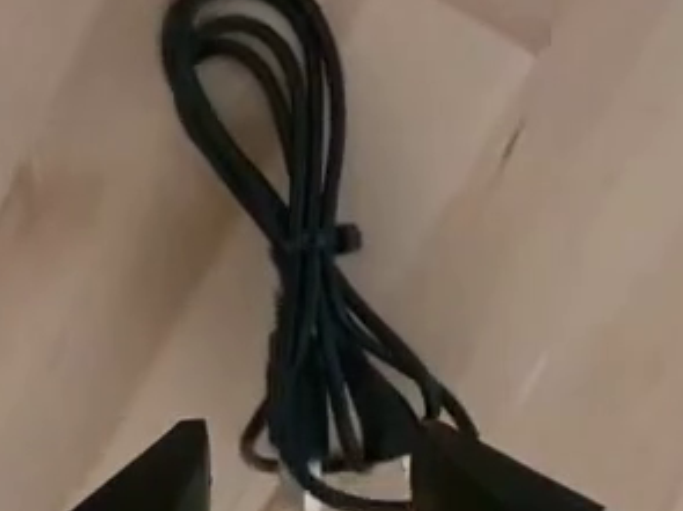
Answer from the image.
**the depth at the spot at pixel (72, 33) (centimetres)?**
Approx. 16.7 centimetres.

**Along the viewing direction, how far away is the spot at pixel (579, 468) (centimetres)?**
Approx. 19.7 centimetres.

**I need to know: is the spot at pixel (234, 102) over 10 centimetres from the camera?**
Yes.

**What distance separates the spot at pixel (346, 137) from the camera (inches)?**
Approx. 7.0 inches.

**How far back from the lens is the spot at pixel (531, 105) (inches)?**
Approx. 7.1 inches.

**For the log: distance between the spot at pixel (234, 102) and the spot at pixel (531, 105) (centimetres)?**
Approx. 6.8 centimetres.

